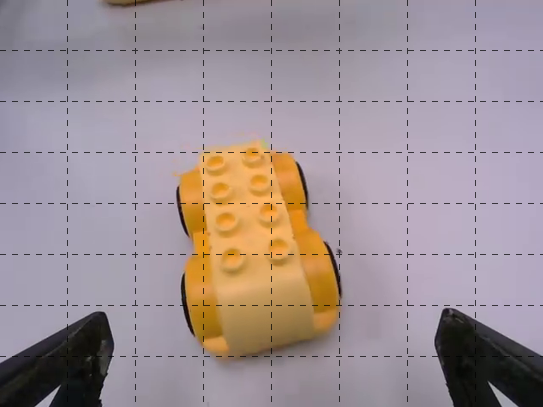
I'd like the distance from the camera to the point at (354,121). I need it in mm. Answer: 216 mm.
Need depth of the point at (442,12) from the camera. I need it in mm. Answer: 293 mm.
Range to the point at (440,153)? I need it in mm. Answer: 194 mm.
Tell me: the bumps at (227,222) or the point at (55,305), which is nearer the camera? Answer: The bumps at (227,222).
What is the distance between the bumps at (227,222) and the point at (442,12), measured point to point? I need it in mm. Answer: 297 mm.
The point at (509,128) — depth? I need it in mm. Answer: 202 mm.
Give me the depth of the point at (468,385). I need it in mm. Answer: 81 mm.
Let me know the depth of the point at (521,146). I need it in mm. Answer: 192 mm.
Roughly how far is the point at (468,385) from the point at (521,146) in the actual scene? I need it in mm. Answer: 167 mm.
